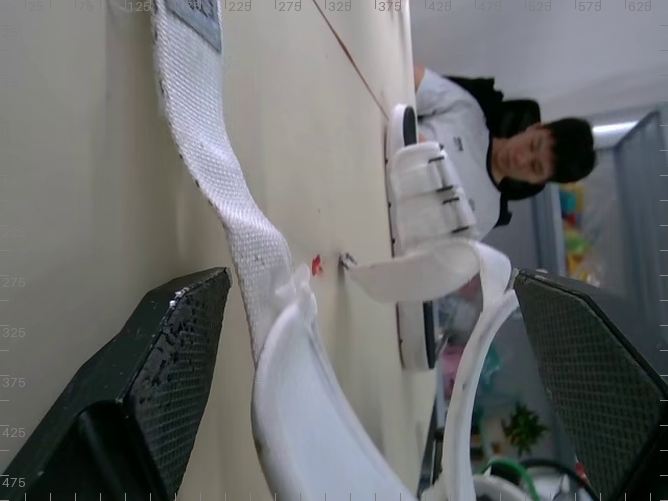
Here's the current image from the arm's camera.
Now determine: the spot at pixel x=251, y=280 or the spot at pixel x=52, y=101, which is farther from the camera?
The spot at pixel x=251, y=280
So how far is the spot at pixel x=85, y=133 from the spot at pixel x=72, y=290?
About 1.2 inches
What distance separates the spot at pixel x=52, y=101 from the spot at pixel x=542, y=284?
About 4.0 inches
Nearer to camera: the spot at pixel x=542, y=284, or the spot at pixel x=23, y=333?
The spot at pixel x=23, y=333
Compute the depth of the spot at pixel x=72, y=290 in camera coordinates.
About 2.8 inches
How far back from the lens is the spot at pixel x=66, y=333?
About 2.7 inches
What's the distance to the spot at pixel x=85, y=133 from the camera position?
About 3.0 inches
